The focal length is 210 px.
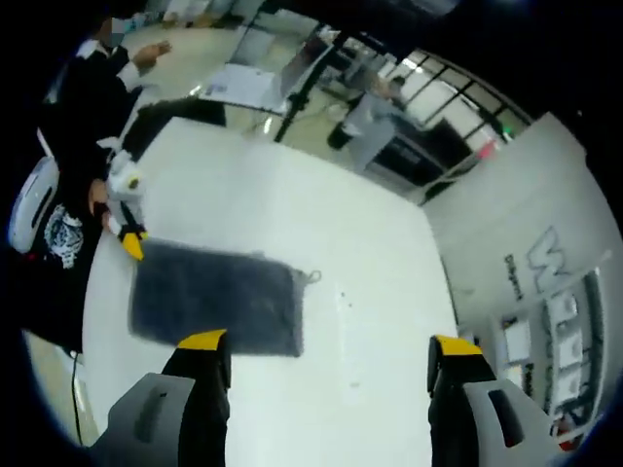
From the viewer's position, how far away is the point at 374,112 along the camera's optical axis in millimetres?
2001

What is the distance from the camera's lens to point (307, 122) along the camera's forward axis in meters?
2.252

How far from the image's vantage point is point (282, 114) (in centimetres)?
51.1

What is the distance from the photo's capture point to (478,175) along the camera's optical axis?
193.0 cm

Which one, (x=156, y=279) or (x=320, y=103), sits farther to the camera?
(x=320, y=103)

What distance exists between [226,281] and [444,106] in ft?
15.530

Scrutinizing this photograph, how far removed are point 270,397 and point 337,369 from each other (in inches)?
6.40

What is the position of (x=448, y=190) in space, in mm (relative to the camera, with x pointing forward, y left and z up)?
(2320, -1625, 696)

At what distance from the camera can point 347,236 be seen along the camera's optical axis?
1.944ft

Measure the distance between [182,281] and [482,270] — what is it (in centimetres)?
265.8

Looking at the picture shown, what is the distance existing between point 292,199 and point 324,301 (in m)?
0.277

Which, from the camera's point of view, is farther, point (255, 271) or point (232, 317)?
point (255, 271)

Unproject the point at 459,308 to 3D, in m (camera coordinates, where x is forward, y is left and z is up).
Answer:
(2.061, -1.661, -0.814)

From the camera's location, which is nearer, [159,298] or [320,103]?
[159,298]

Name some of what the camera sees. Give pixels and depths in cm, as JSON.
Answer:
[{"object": "distant person", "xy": [392, 89], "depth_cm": 230.5}, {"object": "grey towel", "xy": [216, 296], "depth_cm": 31.5}]

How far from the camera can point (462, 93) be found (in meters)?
2.603

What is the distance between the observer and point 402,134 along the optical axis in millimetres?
1812

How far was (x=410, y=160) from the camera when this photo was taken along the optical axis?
6.939 feet
